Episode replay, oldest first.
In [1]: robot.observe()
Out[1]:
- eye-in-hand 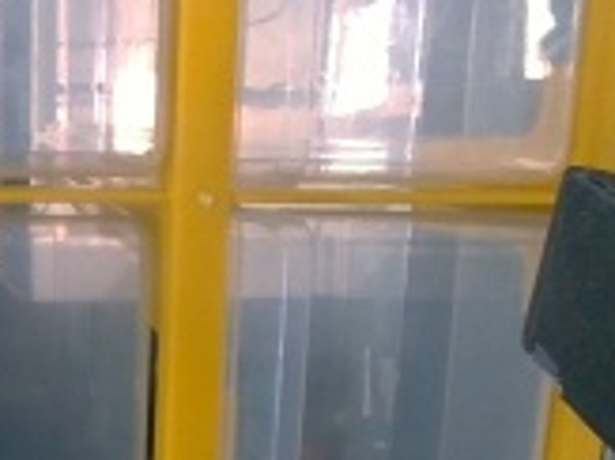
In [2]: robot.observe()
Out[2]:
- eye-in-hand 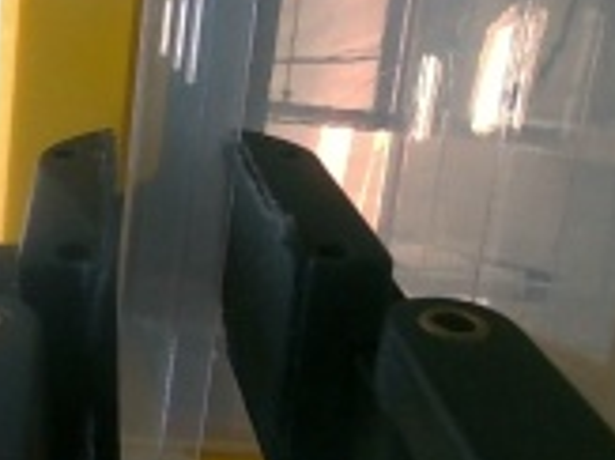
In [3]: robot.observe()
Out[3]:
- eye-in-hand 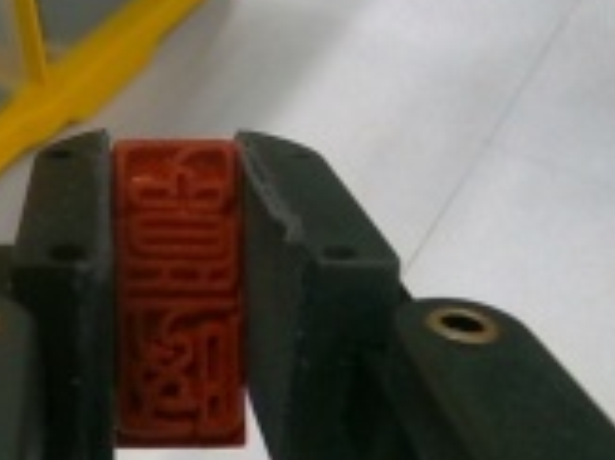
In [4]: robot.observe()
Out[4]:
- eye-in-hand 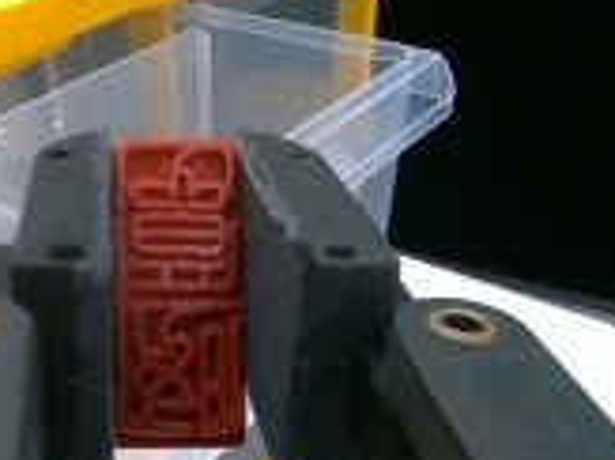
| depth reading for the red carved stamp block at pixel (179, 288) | 4.1 inches |
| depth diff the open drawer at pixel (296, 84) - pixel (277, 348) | 6.0 inches |
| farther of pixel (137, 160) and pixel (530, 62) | pixel (530, 62) |
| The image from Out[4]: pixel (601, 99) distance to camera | 47.4 inches |
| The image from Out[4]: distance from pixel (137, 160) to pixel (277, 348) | 1.4 inches |
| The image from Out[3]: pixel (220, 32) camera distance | 15.9 inches |
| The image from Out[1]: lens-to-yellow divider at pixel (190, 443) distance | 6.5 inches |
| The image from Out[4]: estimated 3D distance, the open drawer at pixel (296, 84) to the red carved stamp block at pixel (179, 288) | 5.9 inches |
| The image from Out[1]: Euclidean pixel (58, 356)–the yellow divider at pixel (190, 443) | 1.3 inches |
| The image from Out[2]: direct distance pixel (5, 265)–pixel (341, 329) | 1.5 inches |
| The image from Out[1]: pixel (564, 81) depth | 7.8 inches |
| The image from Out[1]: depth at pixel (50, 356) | 6.2 inches |
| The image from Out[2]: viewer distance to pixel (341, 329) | 3.7 inches |
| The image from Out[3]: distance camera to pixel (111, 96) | 14.1 inches |
